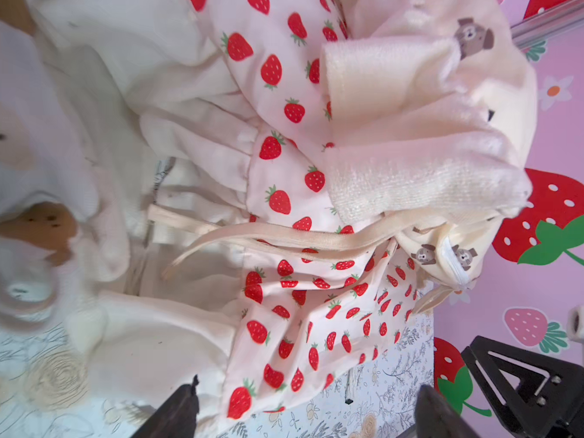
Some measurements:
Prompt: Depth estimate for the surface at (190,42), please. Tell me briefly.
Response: Looking through the camera, the surface at (190,42) is about 19.9 cm away.

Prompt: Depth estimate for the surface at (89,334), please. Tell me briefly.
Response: Looking through the camera, the surface at (89,334) is about 18.4 cm away.

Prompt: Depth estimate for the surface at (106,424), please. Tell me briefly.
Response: Looking through the camera, the surface at (106,424) is about 21.2 cm away.

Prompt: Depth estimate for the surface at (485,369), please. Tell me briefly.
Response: Looking through the camera, the surface at (485,369) is about 27.6 cm away.

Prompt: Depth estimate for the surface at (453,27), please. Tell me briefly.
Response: Looking through the camera, the surface at (453,27) is about 19.0 cm away.

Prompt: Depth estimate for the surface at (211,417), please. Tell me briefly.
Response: Looking through the camera, the surface at (211,417) is about 19.0 cm away.

